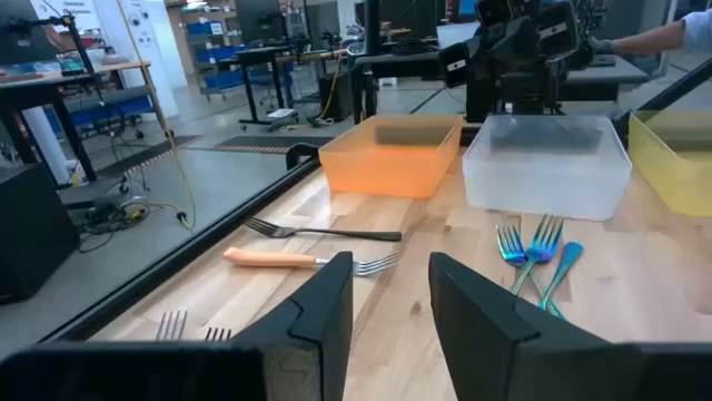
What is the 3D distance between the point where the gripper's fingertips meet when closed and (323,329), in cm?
5.0

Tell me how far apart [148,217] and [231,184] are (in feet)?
2.33

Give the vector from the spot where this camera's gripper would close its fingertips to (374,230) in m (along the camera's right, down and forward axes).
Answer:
(0.009, 0.014, 0.348)

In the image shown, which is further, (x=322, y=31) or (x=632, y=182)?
(x=322, y=31)

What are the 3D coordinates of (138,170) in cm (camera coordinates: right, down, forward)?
(-223.7, -33.2, 362.7)

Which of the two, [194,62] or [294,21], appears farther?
[194,62]

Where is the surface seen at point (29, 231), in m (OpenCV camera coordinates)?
(-1.840, 0.153, 1.990)

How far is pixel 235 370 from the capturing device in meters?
0.04

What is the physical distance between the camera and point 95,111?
11.658 feet

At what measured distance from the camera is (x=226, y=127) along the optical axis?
5055mm

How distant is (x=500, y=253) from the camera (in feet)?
1.26

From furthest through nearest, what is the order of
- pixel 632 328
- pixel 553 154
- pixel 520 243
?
pixel 553 154 > pixel 520 243 > pixel 632 328

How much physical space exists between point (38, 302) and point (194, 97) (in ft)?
15.44

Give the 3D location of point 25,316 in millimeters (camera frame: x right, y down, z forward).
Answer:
(-1645, 556, 1758)

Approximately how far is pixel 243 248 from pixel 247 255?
0.04 meters

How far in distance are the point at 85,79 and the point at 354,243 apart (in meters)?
3.28

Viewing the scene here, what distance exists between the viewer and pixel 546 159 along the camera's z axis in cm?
58.0

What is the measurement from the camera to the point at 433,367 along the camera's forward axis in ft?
0.88

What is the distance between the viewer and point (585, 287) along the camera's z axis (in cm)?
32.4

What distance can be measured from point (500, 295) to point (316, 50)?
532.3 centimetres

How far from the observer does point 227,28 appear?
207.60 inches

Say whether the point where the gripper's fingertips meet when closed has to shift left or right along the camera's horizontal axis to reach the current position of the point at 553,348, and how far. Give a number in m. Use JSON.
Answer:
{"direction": "right", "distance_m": 0.020}

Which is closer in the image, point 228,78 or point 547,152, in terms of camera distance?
point 547,152

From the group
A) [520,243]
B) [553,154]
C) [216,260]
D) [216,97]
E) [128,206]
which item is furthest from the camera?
[216,97]

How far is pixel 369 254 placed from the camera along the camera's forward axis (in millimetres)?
409

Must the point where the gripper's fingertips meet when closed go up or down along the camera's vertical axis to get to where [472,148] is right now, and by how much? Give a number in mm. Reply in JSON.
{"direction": "up", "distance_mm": 96}

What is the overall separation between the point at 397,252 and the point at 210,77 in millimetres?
5875
